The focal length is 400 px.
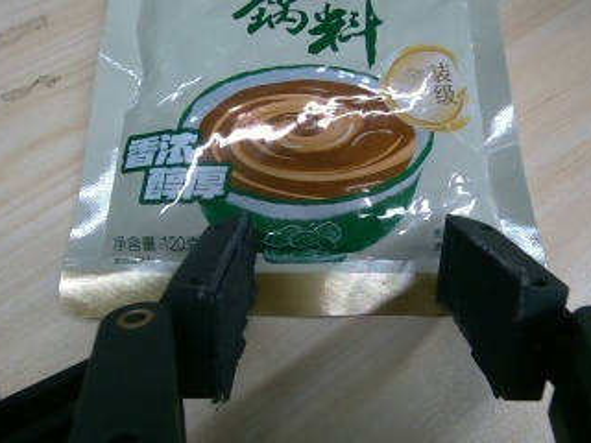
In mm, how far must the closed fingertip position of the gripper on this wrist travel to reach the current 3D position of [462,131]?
49

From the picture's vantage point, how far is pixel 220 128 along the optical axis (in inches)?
4.51

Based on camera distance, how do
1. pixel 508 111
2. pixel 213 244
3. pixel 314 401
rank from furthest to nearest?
pixel 508 111 > pixel 314 401 > pixel 213 244

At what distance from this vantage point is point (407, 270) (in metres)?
0.108

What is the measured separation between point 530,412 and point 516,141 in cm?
7.8

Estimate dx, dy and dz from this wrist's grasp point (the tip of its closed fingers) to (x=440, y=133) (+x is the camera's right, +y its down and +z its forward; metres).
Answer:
(0.027, -0.033, 0.000)

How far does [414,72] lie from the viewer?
0.388 ft

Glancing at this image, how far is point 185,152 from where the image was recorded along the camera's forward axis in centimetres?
11.4

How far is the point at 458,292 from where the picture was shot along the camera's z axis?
0.275 feet

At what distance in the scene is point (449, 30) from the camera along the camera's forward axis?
12.8 centimetres

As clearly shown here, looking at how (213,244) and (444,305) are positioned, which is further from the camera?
(444,305)

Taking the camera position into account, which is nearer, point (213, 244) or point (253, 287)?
point (213, 244)

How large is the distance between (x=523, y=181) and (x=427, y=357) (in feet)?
0.200

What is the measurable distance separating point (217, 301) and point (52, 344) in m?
0.069

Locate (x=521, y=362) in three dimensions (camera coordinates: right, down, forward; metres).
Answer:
(0.040, 0.025, 0.069)

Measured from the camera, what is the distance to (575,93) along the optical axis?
0.134m

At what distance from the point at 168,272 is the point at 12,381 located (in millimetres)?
47

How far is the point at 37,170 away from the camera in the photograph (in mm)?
126

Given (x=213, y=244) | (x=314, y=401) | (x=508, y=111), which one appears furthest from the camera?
(x=508, y=111)

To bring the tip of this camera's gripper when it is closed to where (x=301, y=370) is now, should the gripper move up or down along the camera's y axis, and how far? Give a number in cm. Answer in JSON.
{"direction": "down", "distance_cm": 3.1}

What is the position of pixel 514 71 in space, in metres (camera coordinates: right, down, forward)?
(0.077, -0.053, 0.137)

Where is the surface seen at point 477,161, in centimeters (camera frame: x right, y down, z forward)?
(5.3, -1.8, 11.5)

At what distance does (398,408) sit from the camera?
0.101 m

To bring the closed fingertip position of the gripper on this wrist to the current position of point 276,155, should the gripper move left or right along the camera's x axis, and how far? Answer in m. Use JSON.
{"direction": "left", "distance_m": 0.020}

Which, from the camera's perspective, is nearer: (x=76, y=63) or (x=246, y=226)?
(x=246, y=226)

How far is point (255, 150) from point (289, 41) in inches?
1.50

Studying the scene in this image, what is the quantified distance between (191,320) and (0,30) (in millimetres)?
144
